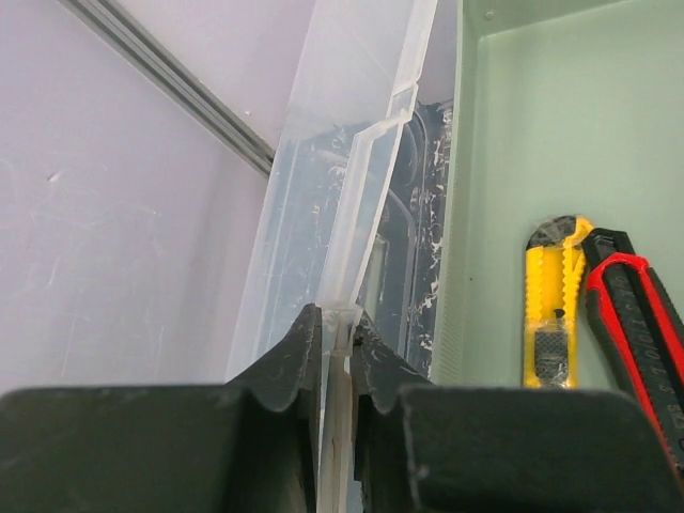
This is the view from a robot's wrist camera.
Query: how far away is point (496, 464) from the camera in this shot
(a) 4.9 centimetres
(b) 3.0 centimetres
Result: b
Query: Of point (106, 278) and the top tray @ (555, 95), which lies nearer to the camera?
(a) point (106, 278)
(b) the top tray @ (555, 95)
Result: b
Query: Farther one, point (84, 162) or point (556, 297)?
(a) point (84, 162)
(b) point (556, 297)
Result: a
Query: Say which is more distant from the camera: point (126, 233) or point (476, 226).
(a) point (126, 233)
(b) point (476, 226)
Result: a
Query: the camera and point (138, 298) less than 60 centimetres apart?
(a) No
(b) Yes
Result: b
